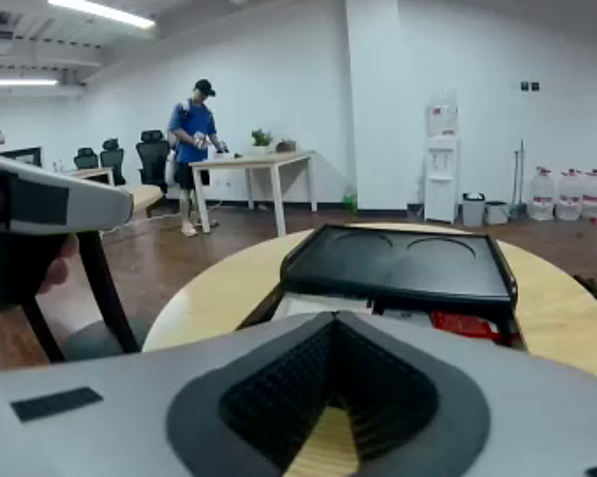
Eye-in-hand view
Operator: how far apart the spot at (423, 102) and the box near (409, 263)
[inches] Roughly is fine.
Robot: About 104 inches.
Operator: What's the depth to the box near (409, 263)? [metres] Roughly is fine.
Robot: About 0.28 metres.
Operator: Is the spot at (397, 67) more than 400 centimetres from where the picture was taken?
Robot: No.
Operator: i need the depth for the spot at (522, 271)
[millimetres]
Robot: About 326 millimetres.
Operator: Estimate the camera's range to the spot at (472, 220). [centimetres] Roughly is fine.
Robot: About 216 centimetres.
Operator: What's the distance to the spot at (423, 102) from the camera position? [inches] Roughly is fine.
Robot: About 88 inches.
